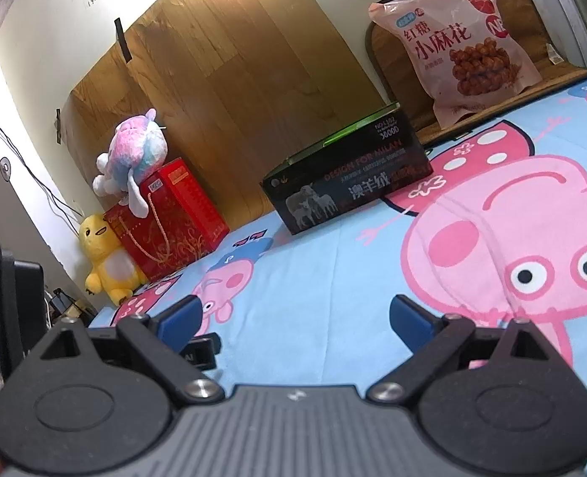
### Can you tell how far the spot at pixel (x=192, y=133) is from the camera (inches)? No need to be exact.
24

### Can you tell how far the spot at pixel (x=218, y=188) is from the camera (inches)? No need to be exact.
26

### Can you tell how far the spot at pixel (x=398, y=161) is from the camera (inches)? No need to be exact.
13

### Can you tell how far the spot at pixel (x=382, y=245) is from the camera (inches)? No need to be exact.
10

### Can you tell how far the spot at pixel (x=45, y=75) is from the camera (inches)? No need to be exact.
24

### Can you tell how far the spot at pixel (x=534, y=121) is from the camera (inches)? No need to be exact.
10

